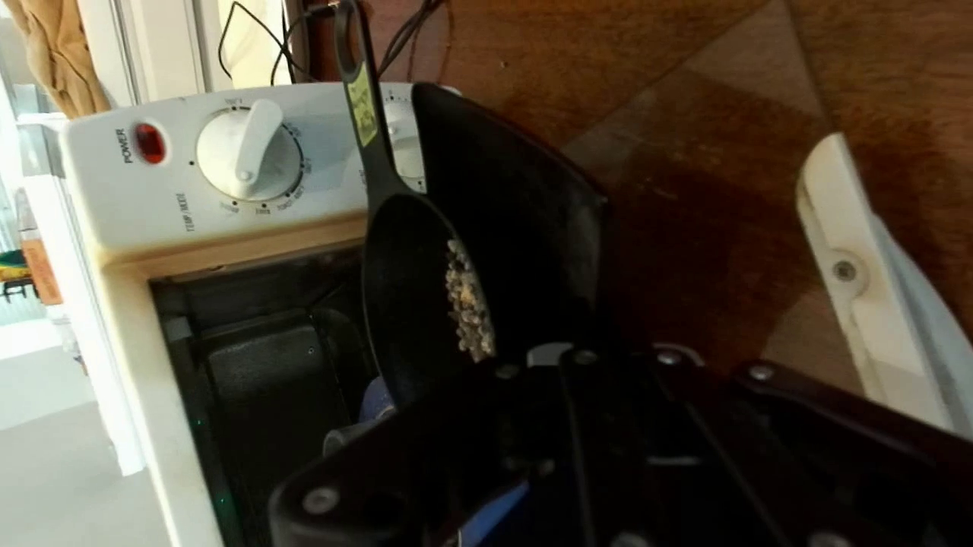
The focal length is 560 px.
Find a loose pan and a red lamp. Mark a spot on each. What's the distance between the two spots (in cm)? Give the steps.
Loose pan: at (410, 286), depth ≈ 22.6 cm
Red lamp: at (150, 143), depth ≈ 21.5 cm
Difference across the image ≈ 11.3 cm
Depth difference = 22.6 - 21.5 = 1.1 cm
Total distance = √(difference across the image² + depth difference²) = √(11.3² + 1.1²) = 11.4 cm
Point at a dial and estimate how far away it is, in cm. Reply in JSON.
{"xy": [248, 153], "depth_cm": 21.6}
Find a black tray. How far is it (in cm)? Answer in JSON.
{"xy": [525, 205], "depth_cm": 16.7}
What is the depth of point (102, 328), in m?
1.716
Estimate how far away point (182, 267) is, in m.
0.219
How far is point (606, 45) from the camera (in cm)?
24.9
